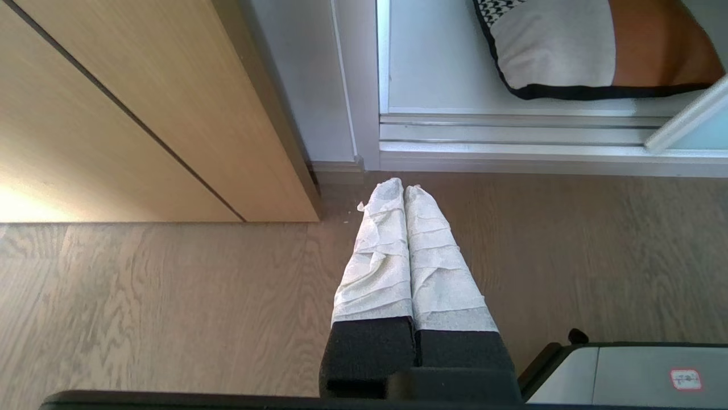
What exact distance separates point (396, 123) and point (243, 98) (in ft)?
1.466

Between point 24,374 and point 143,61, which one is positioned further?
point 24,374

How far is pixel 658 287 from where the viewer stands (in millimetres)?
717

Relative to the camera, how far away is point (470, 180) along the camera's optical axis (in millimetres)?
815

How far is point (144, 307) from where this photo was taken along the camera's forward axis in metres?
0.745

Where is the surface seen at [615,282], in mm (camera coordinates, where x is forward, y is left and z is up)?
(724, -494, -140)

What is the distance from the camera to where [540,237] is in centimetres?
76.2

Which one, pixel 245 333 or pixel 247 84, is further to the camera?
pixel 245 333

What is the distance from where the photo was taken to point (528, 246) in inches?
29.76

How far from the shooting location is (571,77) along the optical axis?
679mm

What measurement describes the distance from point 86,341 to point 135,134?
1.693 ft

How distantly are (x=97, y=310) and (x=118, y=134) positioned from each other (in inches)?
18.64

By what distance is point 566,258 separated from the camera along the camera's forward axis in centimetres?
74.4

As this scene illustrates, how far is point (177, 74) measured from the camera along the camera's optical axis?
361mm

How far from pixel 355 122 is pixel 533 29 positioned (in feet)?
1.238

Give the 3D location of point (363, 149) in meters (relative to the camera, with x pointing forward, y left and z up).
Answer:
(0.741, 0.003, 0.122)

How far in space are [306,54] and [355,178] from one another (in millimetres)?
345

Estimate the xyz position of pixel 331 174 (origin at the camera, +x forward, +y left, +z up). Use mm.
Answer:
(789, 70, 77)

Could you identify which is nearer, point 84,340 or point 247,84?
point 247,84

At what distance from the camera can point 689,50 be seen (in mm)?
687

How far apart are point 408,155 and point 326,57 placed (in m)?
0.328
